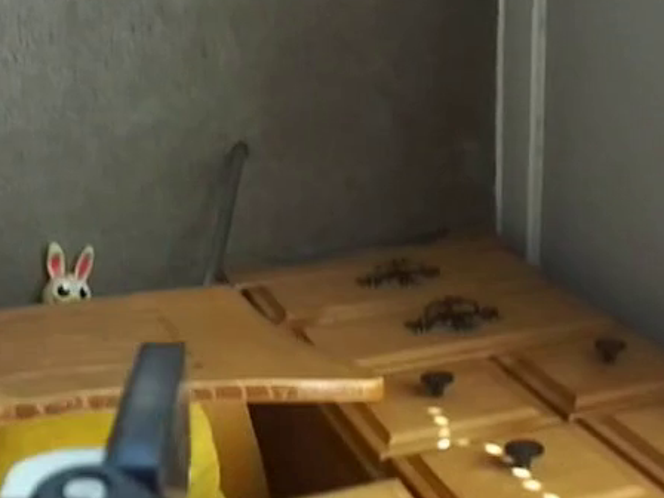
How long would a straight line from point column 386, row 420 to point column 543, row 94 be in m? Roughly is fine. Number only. 0.5
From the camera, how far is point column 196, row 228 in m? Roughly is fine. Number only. 1.4
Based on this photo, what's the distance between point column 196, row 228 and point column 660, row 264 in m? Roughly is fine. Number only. 0.6
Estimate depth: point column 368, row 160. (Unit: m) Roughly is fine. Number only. 1.4
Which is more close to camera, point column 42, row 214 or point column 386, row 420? point column 386, row 420
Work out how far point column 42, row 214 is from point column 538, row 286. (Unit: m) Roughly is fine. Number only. 0.6
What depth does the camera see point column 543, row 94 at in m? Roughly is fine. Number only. 1.3
